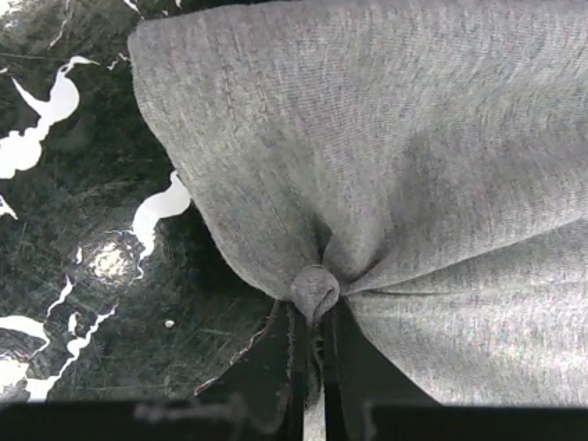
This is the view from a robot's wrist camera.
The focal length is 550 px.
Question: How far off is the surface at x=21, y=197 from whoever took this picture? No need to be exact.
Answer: 5 inches

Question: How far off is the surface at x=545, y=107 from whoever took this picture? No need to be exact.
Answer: 5 inches

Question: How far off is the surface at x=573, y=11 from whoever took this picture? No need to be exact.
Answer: 5 inches

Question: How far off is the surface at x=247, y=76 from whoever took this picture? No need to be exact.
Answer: 4 inches

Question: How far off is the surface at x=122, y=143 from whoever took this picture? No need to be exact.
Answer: 5 inches

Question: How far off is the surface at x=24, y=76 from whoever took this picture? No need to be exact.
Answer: 5 inches

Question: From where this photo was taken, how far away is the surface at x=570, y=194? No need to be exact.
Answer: 5 inches

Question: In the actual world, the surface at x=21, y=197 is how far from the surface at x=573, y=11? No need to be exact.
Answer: 5 inches

